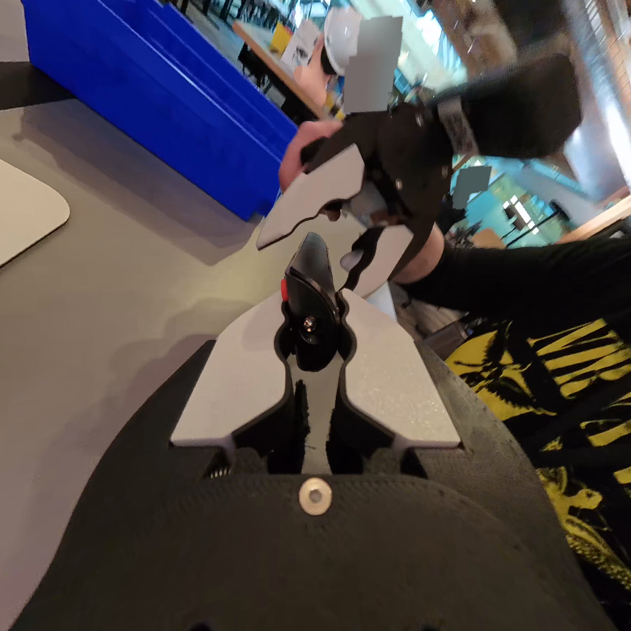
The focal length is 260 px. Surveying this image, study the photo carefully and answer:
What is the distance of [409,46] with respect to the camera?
4.615m

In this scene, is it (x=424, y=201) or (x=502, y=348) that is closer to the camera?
(x=424, y=201)

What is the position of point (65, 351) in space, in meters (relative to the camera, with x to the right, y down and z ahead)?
(-0.161, 0.023, 0.171)

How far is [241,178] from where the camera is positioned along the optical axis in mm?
340

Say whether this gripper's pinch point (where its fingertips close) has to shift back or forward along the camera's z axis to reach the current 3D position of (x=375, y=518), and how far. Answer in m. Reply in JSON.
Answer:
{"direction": "back", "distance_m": 0.097}

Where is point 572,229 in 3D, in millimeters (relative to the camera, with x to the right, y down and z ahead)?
(4063, -1361, 4194)

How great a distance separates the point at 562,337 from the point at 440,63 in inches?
260.67

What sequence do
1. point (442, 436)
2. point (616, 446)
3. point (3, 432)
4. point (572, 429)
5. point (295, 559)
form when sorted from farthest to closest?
point (572, 429) → point (616, 446) → point (3, 432) → point (442, 436) → point (295, 559)

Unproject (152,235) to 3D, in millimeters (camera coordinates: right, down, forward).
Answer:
(-164, -80, 265)

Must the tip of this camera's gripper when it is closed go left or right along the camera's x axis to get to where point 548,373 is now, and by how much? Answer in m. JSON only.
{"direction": "right", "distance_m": 0.271}

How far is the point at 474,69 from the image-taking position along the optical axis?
4.750 m

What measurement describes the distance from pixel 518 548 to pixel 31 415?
0.708 ft

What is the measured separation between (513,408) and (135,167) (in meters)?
0.521

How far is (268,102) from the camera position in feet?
1.451

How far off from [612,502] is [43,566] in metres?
0.390

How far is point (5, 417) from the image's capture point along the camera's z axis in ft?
0.456

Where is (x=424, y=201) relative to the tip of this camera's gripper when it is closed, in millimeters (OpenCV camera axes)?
(82, -76, 57)

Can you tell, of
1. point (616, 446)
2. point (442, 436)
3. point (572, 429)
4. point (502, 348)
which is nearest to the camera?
point (442, 436)

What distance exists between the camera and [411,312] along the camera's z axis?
2986mm

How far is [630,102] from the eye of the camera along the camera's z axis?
2867 millimetres

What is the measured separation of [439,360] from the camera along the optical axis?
0.277 ft

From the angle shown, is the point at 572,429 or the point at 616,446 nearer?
the point at 616,446

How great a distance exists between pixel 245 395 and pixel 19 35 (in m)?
0.512

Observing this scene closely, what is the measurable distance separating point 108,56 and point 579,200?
6.084 metres

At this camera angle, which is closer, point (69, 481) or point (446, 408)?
point (446, 408)

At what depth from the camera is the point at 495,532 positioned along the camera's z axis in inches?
1.76

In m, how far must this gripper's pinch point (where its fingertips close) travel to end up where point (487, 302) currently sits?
0.392
